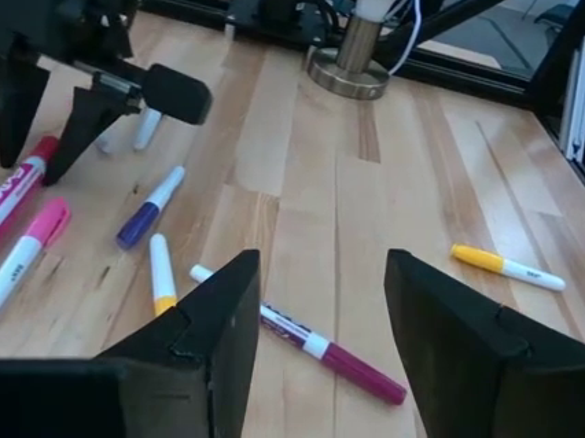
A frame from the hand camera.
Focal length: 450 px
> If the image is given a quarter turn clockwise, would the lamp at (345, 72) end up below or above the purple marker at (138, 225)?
Below
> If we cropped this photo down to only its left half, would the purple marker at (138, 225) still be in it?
Yes
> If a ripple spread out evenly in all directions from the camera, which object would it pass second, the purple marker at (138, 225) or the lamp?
The lamp
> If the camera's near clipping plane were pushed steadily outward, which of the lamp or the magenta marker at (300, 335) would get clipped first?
The magenta marker
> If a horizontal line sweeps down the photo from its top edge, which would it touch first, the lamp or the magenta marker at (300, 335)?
The lamp
